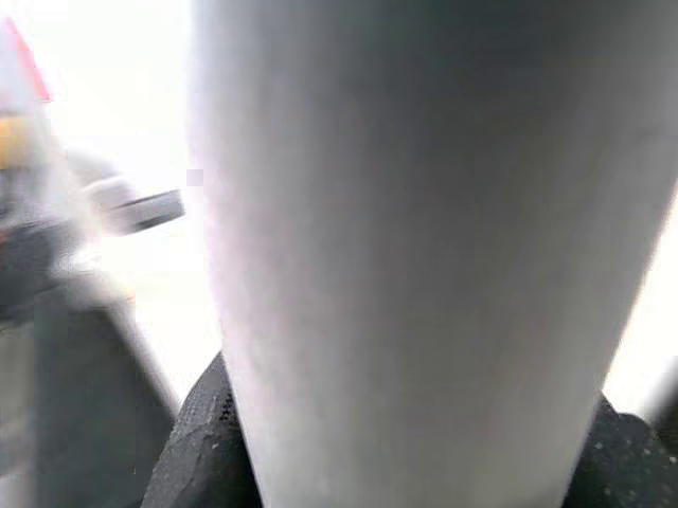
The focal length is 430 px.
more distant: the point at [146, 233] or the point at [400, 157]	point at [146, 233]
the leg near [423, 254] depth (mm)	43
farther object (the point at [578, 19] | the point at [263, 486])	point at [263, 486]
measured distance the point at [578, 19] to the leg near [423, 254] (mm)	23
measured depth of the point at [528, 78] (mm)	36
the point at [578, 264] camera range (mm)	45
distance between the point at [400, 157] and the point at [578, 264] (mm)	22
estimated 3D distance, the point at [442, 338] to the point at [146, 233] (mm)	318
